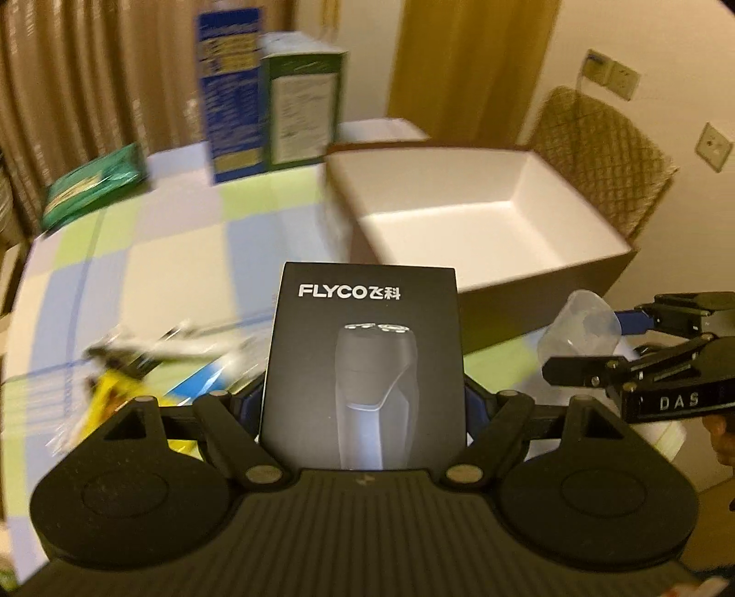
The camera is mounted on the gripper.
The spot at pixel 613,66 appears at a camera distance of 55.2 centimeters.
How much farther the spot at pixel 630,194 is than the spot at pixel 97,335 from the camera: 30.9 centimeters.
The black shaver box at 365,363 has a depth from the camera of 12.8 centimeters.
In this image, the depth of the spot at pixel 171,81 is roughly 100.9 centimeters.
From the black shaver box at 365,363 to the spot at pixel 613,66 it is 97.9 centimeters.
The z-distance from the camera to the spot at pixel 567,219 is 43.7 centimeters.
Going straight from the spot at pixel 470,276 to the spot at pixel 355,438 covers 34.4 centimeters.
